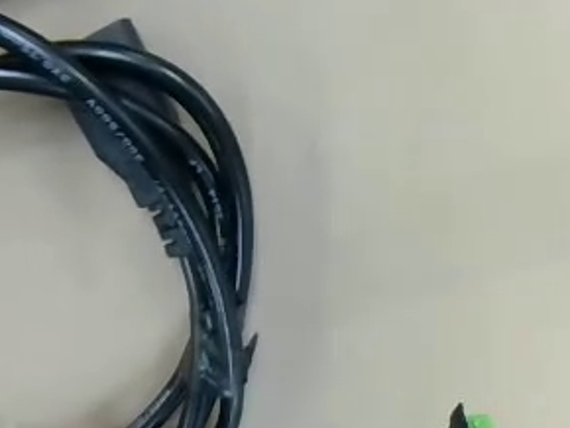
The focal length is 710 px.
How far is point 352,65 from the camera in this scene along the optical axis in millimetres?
186

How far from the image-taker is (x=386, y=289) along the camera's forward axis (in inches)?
7.92

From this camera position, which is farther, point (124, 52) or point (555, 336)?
point (555, 336)

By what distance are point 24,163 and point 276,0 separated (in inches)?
3.12

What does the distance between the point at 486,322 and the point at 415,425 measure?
0.04 m

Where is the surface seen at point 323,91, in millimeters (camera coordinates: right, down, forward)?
(10, -32, 186)

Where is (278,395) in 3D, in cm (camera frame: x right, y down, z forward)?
(-0.2, 5.4, 20.6)

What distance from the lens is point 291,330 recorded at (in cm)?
20.2

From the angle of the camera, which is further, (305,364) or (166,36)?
(305,364)

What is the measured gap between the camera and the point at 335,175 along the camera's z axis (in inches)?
7.56

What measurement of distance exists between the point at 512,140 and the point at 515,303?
0.05m

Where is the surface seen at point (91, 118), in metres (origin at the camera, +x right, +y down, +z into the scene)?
(-0.044, -0.022, 0.159)

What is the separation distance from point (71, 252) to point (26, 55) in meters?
0.06

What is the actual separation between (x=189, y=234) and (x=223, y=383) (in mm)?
42

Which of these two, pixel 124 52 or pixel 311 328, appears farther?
pixel 311 328

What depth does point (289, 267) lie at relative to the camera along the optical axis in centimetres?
19.7

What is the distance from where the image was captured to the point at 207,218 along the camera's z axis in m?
0.17

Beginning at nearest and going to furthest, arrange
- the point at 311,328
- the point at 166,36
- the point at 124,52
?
1. the point at 124,52
2. the point at 166,36
3. the point at 311,328

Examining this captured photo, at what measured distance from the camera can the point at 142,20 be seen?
0.583 ft

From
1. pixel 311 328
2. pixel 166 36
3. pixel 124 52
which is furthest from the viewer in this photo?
pixel 311 328

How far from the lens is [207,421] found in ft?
0.63

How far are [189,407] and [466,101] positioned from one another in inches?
4.43

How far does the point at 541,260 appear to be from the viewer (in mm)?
204
